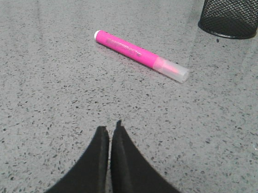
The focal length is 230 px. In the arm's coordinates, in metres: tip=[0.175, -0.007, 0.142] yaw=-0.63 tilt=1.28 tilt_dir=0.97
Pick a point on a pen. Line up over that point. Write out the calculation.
Pen: pixel (140, 55)
Going straight down, the gripper lands at: (111, 184)
Offset right in the picture ≈ 0.033 m
Offset up in the picture ≈ 0.145 m
Picture right, in the arm's axes = (cos(yaw), sin(yaw)) = (cos(-0.63), sin(-0.63)) = (0.808, -0.589)
Picture up, in the arm's axes = (-sin(yaw), cos(yaw)) = (0.589, 0.808)
Move = offset right × picture right + offset up × picture up = 0.033 × (0.808, -0.589) + 0.145 × (0.589, 0.808) = (0.112, 0.098) m
New position = tip + move = (0.175, -0.007) + (0.112, 0.098) = (0.287, 0.091) m
Length of the move = √(0.112² + 0.098²) = 0.149 m
Lined up before moving (within 0.02 m)? 0.149 ≥ 0.02, so no
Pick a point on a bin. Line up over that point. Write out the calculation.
Bin: pixel (231, 7)
Going straight down, the gripper lands at: (111, 184)
Offset right in the picture ≈ 0.171 m
Offset up in the picture ≈ 0.249 m
Picture right, in the arm's axes = (cos(yaw), sin(yaw)) = (cos(-0.63), sin(-0.63)) = (0.808, -0.589)
Picture up, in the arm's axes = (-sin(yaw), cos(yaw)) = (0.589, 0.808)
Move = offset right × picture right + offset up × picture up = 0.171 × (0.808, -0.589) + 0.249 × (0.589, 0.808) = (0.285, 0.100) m
New position = tip + move = (0.175, -0.007) + (0.285, 0.100) = (0.460, 0.093) m
Length of the move = √(0.285² + 0.100²) = 0.302 m
Lined up before moving (within 0.02 m)? 0.302 ≥ 0.02, so no
